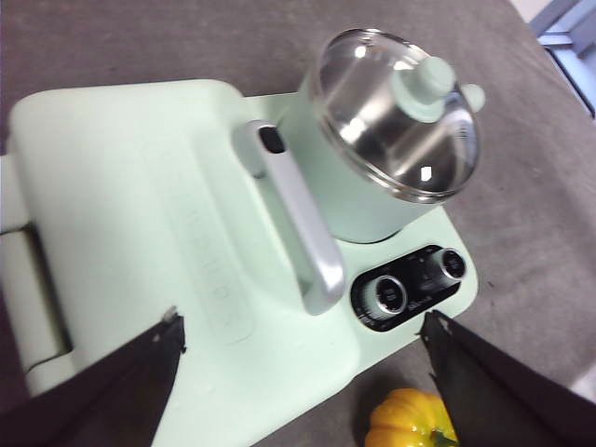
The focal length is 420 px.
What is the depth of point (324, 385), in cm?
27.3
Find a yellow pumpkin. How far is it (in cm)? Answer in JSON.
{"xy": [413, 418], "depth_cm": 34.3}
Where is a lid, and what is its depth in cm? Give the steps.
Location: (392, 107)
Edge pixels: (319, 60), (474, 166)
Apparent size = sqrt((474 - 319)^2 + (166 - 60)^2) = 188 px
Actual size: about 15.0 cm
Distance = focal length * actual size / apparent size = 420 * 15.0 / 188 = 33.5 cm
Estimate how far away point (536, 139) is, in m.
0.690
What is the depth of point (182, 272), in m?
0.264
